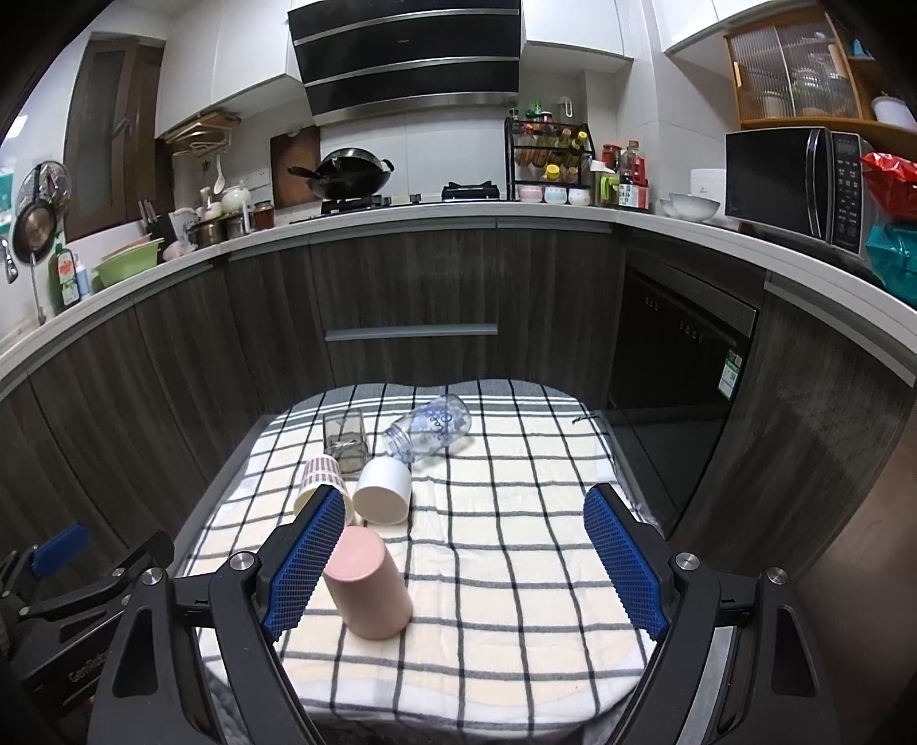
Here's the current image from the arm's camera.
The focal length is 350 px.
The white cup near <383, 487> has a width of 2.5 inches.
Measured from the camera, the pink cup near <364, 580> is 9.4 inches away.
